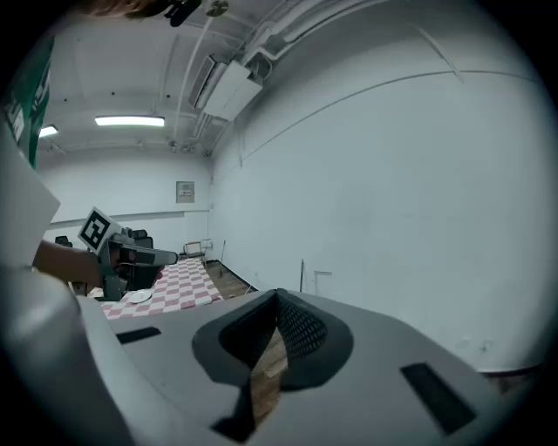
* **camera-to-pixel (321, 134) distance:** 38 inches.
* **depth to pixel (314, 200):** 43 inches.
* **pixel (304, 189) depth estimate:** 46 inches.
